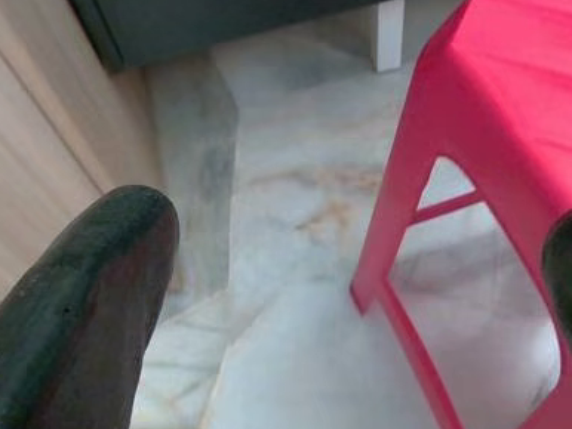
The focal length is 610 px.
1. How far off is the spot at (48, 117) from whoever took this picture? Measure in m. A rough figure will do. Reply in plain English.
Along the camera's viewing axis, the spot at (48, 117) is 0.46 meters out.
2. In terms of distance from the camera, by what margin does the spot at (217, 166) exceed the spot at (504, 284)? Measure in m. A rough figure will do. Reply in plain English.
Compared with the spot at (504, 284), the spot at (217, 166) is farther from the lens by 0.13 meters.
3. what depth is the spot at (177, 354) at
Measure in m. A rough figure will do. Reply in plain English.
The spot at (177, 354) is at a depth of 0.70 meters.
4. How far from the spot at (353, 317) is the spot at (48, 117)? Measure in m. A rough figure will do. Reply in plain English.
From the spot at (48, 117) to the spot at (353, 317) it is 0.40 meters.
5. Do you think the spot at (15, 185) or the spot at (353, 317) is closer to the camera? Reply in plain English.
Comparing the spot at (15, 185) with the spot at (353, 317), the nearer to the camera is the spot at (15, 185).
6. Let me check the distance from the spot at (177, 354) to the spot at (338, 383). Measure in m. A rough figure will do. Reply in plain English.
Straight-line distance, the spot at (177, 354) to the spot at (338, 383): 0.19 meters.
